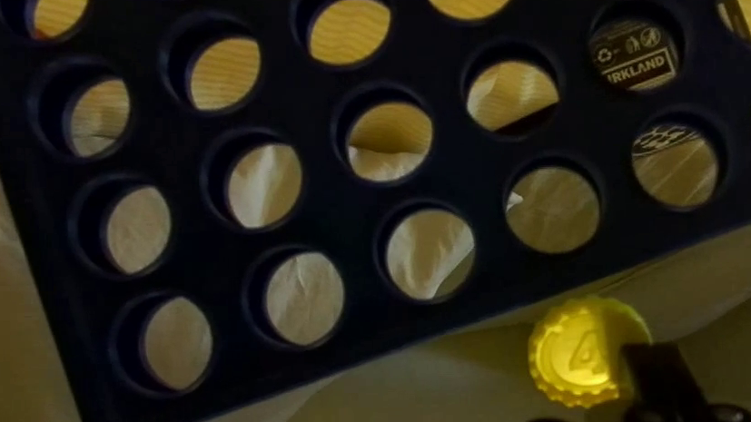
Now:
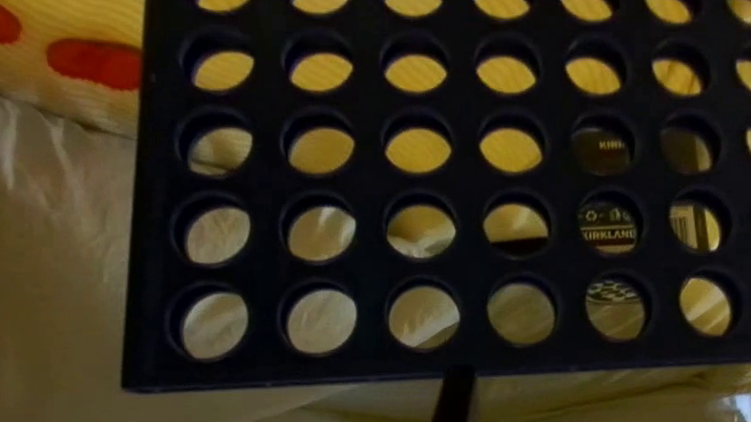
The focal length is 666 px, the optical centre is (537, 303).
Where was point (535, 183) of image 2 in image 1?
[517, 24]
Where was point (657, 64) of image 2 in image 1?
out of view
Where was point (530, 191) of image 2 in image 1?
[514, 36]
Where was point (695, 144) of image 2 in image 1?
out of view
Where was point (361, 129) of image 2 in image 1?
[262, 25]
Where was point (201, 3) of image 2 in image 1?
out of view
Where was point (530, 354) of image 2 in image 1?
[581, 260]
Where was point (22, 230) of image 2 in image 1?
[1, 274]
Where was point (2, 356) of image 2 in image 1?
[47, 405]
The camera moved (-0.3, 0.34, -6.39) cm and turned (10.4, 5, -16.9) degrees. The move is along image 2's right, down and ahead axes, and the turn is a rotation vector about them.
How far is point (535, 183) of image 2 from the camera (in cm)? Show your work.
Same point in image 1: (517, 24)
Lens distortion: small
Corrected for the turn = (517, 24) rotated by (-10.4, -5, 16.9) degrees = (523, 153)
Parallax in y = 153 - 183 = -30 px
Pixels from centre = 153 - 303 = -150 px
Depth = (focal length × move down - pixels from centre × move ahead) / parallax = (666 × 0.34 - (-150) × (-6.39)) / (-30) = (226.44 - 958.5) / (-30) = -732.06 / (-30) = 24.4 cm
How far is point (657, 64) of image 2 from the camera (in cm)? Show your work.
Same point in image 1: out of view, so can't triangulate
Estimated depth ≈ 27.3 cm
